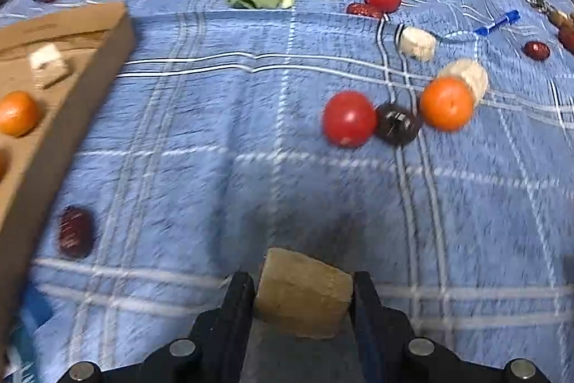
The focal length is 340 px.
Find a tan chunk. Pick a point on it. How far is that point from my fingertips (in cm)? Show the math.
Where the fingertips would meet: at (301, 281), depth ≈ 13.1 cm
Tan chunk: at (302, 293), depth ≈ 10.5 cm
Ahead = object depth - fingertip depth = 10.5 - 13.1 = -2.6 cm
Right of the fingertips ≈ 0.0 cm
Down from the fingertips ≈ -0.3 cm
Total distance = sqrt(ahead^2 + right^2 + down^2) = sqrt((-2.6)^2 + 0.0^2 + (-0.3)^2) = 2.6 cm
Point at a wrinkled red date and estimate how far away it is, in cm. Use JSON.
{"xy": [75, 228], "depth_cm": 13.9}
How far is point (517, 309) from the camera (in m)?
0.14
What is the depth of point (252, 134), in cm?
18.7
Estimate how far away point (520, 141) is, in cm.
20.3
